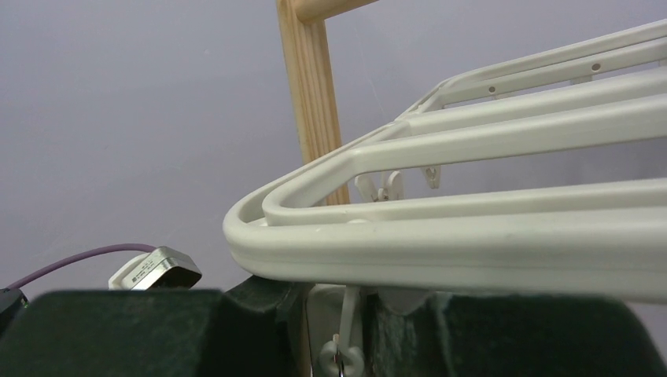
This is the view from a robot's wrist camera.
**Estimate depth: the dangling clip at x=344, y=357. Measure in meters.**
0.098

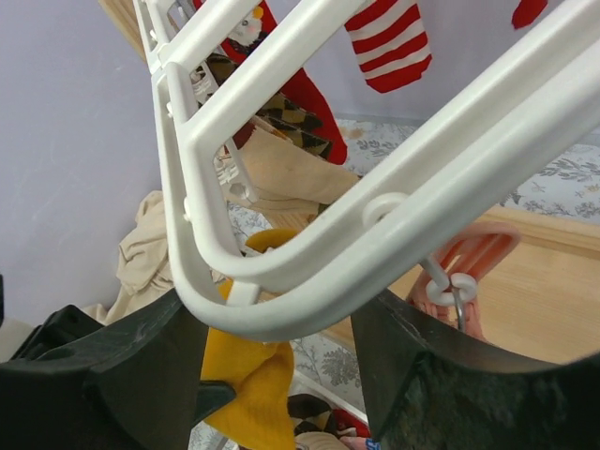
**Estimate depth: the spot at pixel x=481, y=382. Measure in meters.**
0.052

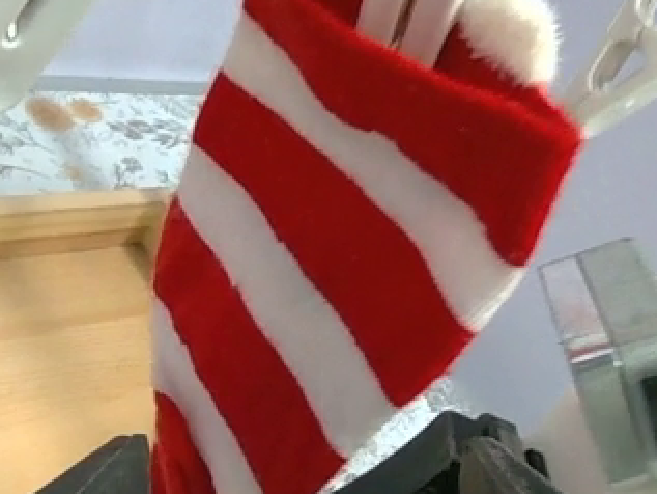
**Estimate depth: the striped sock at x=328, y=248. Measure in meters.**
0.157

